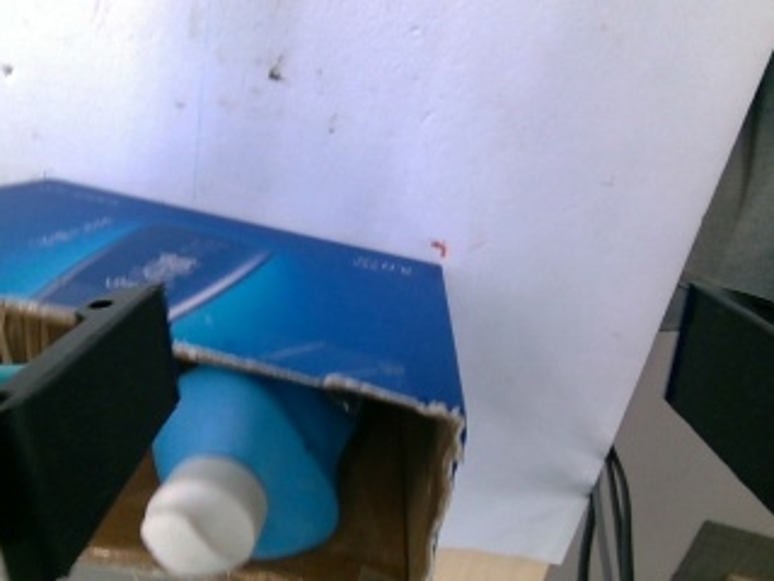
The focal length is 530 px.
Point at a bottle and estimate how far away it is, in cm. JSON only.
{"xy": [255, 432], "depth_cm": 16.7}
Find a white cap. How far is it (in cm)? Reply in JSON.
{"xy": [206, 514], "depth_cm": 14.5}
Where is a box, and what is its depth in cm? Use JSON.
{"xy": [320, 313], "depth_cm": 21.1}
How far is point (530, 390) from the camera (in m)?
0.35
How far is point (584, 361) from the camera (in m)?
0.34
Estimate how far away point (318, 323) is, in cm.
20.3
